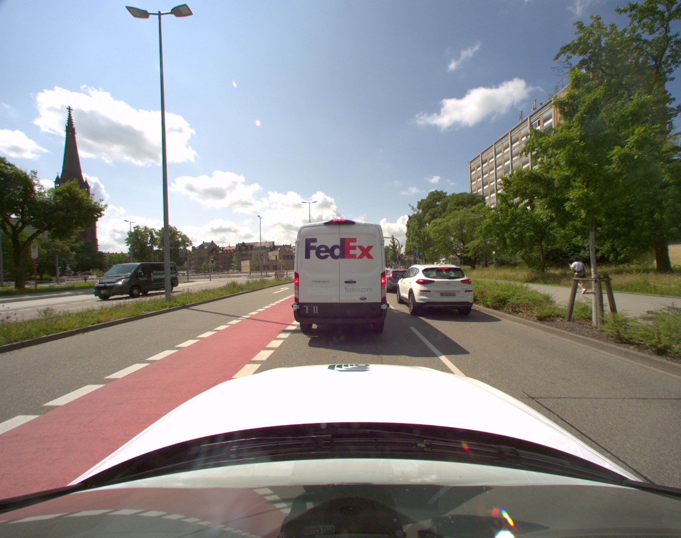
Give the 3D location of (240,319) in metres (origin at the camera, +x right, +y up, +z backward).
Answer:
(-3.21, -1.57, -7.80)

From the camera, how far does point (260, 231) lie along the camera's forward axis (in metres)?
53.3

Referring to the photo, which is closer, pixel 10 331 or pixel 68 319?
pixel 10 331

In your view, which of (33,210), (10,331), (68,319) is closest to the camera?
(10,331)

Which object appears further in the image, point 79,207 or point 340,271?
point 79,207

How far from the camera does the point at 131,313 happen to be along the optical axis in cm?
783

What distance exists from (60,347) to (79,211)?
26997mm

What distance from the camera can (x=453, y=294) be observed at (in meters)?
7.60

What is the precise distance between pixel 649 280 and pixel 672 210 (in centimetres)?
531

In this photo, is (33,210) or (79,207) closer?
(33,210)

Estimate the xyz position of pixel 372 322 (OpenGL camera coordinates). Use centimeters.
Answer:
(55, -110, -513)

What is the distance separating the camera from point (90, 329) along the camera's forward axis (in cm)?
641

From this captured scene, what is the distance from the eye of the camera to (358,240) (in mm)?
5360

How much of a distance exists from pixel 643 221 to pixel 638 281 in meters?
4.02

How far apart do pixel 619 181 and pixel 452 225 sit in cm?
2586

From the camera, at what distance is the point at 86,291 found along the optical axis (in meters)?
20.0

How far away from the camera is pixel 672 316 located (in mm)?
4117

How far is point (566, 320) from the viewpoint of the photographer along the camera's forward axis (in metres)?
6.21

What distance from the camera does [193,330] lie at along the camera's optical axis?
252 inches

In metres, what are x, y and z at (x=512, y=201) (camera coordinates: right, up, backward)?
(11.56, 4.49, -17.65)

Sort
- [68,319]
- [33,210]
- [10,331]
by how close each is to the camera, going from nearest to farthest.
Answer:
[10,331]
[68,319]
[33,210]

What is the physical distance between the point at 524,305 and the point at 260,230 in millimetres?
51684

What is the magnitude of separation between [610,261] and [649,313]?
2736 centimetres
